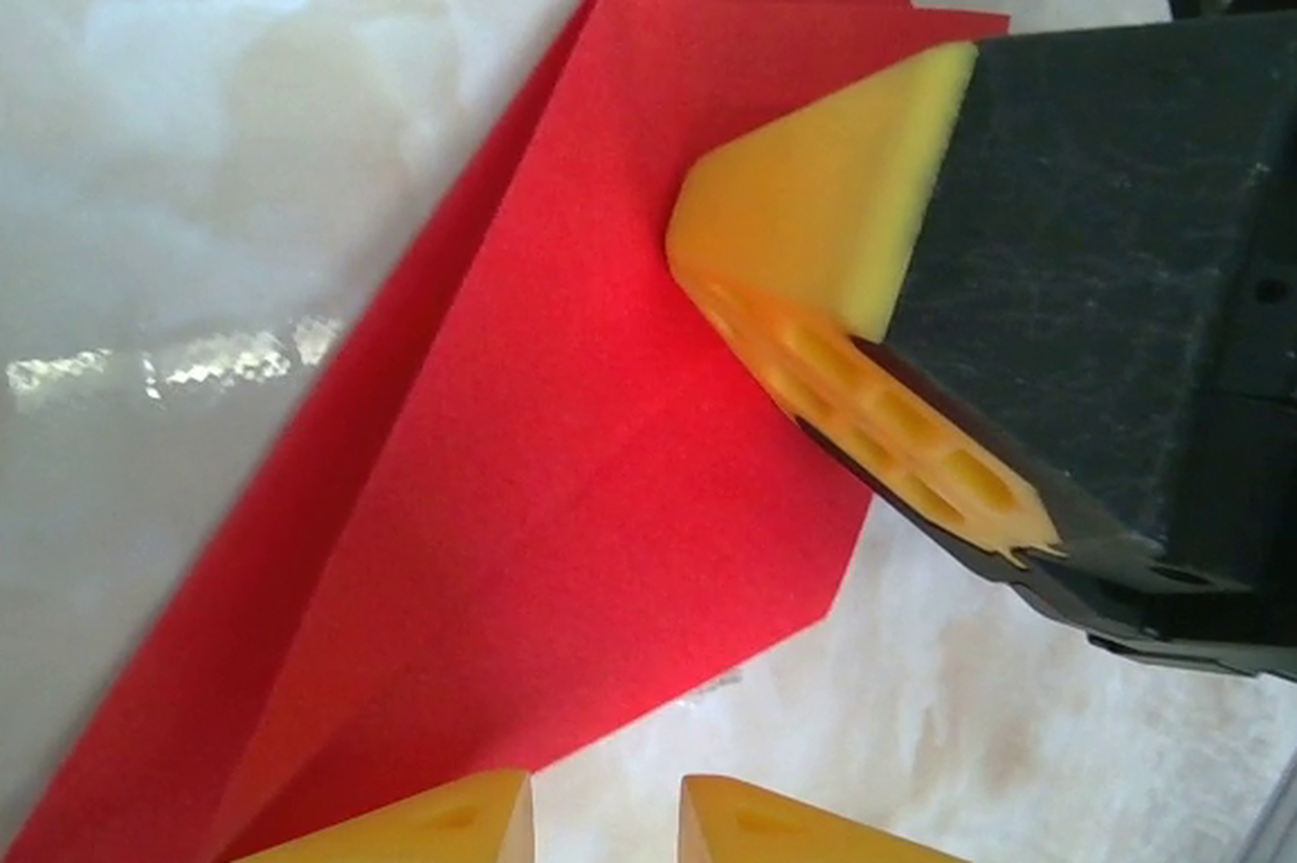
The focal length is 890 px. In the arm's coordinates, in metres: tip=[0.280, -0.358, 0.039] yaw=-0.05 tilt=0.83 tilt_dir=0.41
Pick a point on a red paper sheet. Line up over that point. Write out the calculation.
Red paper sheet: pixel (484, 558)
Spot straight below the gripper: (480, 751)
Error right in the picture ≈ 0.001 m
Error up in the picture ≈ 0.024 m
Picture right, in the arm's axes = (cos(yaw), sin(yaw)) = (cos(-0.05), sin(-0.05)) = (0.999, -0.050)
Picture up, in the arm's axes = (-sin(yaw), cos(yaw)) = (0.050, 0.999)
Move = error right × picture right + error up × picture up = 0.001 × (0.999, -0.050) + 0.024 × (0.050, 0.999) = (0.002, 0.024) m
Goal = tip + move = (0.280, -0.358) + (0.002, 0.024) = (0.282, -0.334) m
Length of the move = √(0.002² + 0.024²) = 0.024 m
Lined up before moving (within 0.02 m)? 0.024 ≥ 0.02, so no
